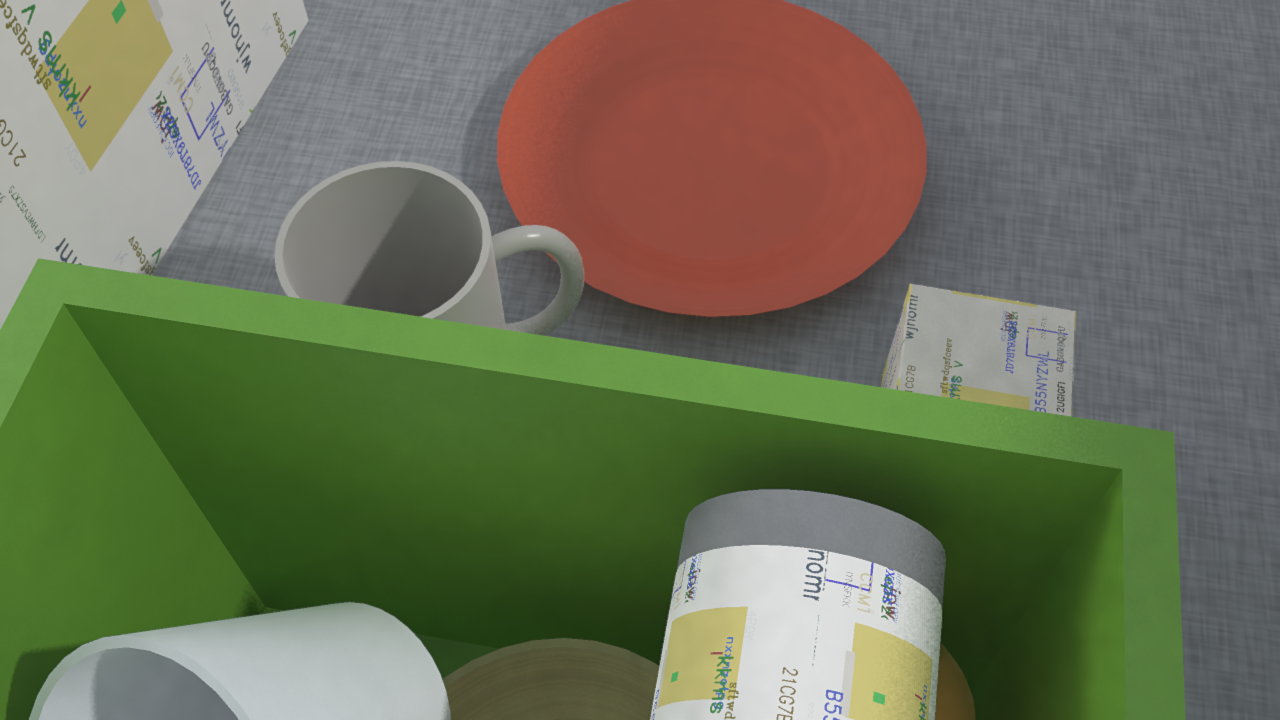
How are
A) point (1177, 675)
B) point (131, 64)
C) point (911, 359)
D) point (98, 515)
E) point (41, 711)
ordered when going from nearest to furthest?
point (1177, 675), point (41, 711), point (98, 515), point (911, 359), point (131, 64)

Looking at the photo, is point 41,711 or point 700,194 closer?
point 41,711

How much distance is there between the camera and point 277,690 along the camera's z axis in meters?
0.316

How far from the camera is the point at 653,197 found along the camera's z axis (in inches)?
25.14

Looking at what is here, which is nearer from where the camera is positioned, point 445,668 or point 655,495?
point 655,495

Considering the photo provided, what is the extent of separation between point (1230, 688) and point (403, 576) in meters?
0.325

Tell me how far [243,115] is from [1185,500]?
1.596ft

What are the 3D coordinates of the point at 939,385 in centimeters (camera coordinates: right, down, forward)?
(11.6, 1.0, 50.2)

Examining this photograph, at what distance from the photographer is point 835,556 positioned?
0.312 meters

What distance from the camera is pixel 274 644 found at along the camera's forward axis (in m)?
0.333

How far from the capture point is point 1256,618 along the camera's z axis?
20.75 inches

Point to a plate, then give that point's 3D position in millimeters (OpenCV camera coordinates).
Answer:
(714, 153), at (37, -104, 654)

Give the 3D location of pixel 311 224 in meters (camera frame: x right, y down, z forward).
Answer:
(-0.130, -0.053, 0.512)

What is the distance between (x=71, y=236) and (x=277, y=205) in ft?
0.372

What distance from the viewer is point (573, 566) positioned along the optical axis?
0.432 metres

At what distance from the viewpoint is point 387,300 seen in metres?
0.583

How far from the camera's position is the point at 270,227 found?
0.634 metres

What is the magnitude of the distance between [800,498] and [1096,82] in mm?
453
